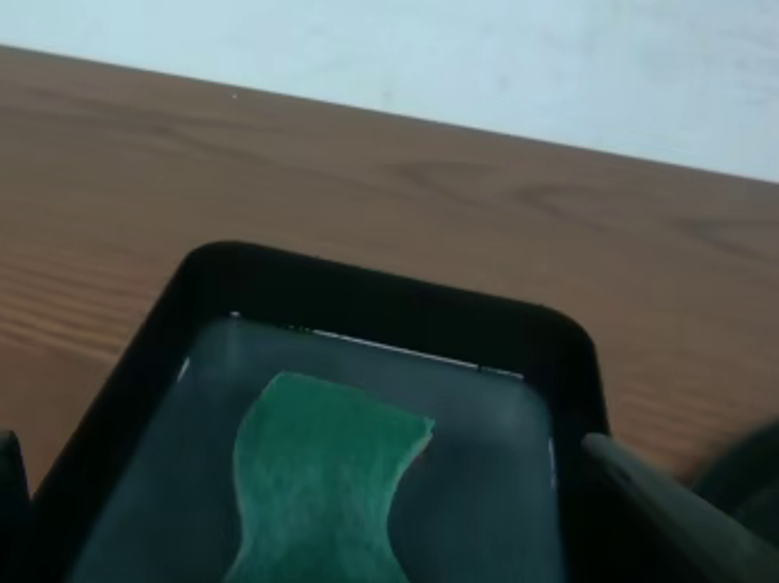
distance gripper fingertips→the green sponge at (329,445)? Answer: The gap is 0.186 meters.
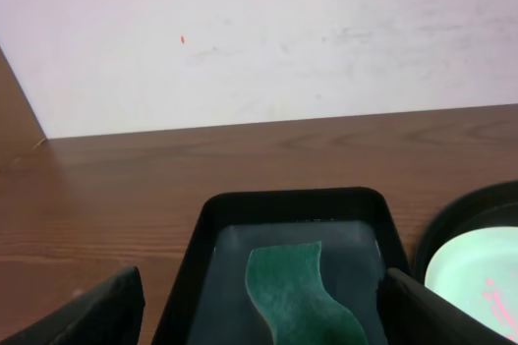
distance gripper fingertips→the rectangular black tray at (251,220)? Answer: The gap is 0.275 meters.
